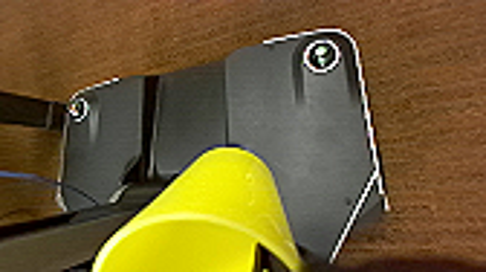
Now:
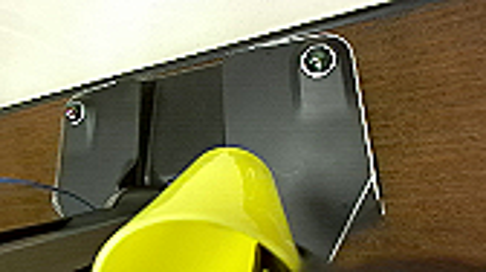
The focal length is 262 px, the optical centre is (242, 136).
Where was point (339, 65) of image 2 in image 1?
[343, 59]
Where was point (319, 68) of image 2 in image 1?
[322, 62]
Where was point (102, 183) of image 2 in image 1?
[106, 180]
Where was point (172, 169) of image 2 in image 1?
[175, 165]
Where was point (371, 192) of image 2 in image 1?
[374, 189]
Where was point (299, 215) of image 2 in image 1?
[302, 212]
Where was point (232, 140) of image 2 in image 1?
[235, 137]
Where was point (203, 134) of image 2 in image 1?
[206, 131]
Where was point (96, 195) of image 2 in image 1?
[100, 190]
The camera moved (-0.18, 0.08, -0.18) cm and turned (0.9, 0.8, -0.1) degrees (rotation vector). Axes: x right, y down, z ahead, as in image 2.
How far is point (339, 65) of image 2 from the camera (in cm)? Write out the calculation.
Same point in image 1: (343, 59)
Lens distortion: small
Corrected for the turn = (343, 59) rotated by (-0.9, -0.8, 0.1) degrees = (339, 64)
Parallax in y = 64 − 65 = -1 px, too small to triangulate
Estimated depth ≈ 42.3 cm
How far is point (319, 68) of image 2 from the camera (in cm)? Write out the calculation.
Same point in image 1: (322, 62)
Lens distortion: small
Corrected for the turn = (322, 62) rotated by (-0.9, -0.8, 0.1) degrees = (318, 67)
Parallax in x = 318 − 319 = -1 px, too small to triangulate
Estimated depth ≈ 42.4 cm
